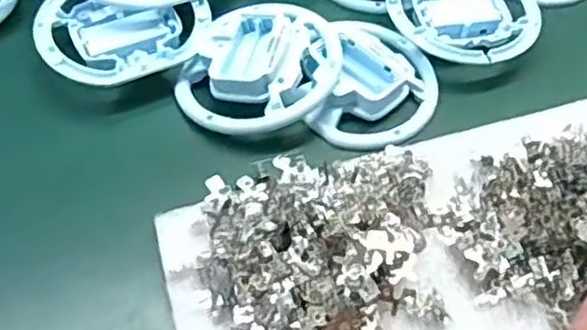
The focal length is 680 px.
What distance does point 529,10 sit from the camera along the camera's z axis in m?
0.463

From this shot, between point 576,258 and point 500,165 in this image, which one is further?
point 500,165

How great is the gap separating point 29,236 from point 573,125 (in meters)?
0.317

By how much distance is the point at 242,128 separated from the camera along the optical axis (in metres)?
0.399

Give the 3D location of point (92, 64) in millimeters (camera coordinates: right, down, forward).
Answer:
(-122, -63, 419)

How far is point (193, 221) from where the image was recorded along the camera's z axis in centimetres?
36.5

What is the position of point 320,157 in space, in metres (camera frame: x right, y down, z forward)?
(0.017, -0.006, 0.404)

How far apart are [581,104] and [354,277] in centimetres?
20.7

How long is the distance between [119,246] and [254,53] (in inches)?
5.18

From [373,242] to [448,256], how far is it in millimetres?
51

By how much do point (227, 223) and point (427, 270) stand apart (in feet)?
0.344

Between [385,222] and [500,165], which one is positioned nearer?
[385,222]

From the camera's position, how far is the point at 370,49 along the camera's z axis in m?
0.429

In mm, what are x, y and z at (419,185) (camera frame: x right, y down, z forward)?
(70, 10, 377)

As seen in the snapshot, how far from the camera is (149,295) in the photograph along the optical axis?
13.83 inches

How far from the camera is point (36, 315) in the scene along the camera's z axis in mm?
347

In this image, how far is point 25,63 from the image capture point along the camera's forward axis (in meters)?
0.434

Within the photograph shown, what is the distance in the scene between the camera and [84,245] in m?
0.367

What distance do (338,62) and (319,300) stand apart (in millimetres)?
158

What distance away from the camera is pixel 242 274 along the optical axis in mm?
333
